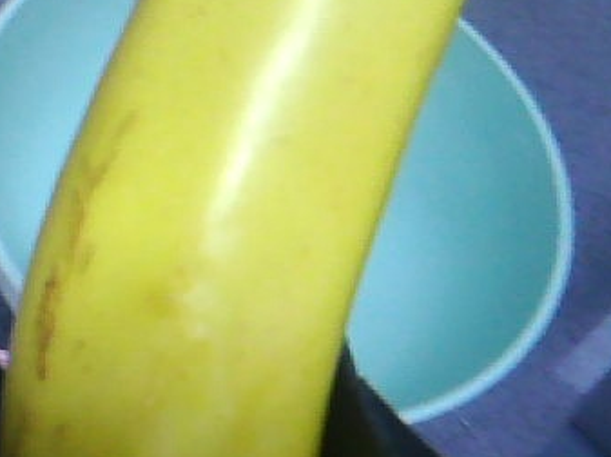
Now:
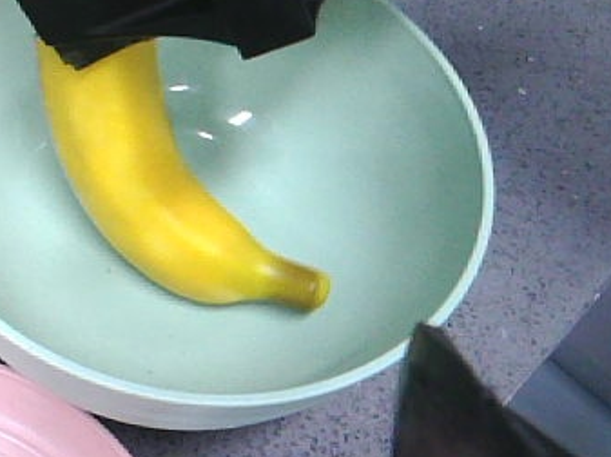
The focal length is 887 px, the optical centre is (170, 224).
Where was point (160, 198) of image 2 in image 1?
moved
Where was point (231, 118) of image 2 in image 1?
hidden
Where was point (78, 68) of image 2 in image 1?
moved
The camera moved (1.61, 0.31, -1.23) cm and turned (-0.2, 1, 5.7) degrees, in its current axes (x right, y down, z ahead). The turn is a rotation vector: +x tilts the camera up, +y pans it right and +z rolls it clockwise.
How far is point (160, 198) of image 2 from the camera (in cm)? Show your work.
Match in image 1: it moved, so can't triangulate
Depth ~ 30.6 cm
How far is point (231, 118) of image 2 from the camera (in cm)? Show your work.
Match in image 1: hidden, so can't triangulate
Depth ~ 37.6 cm
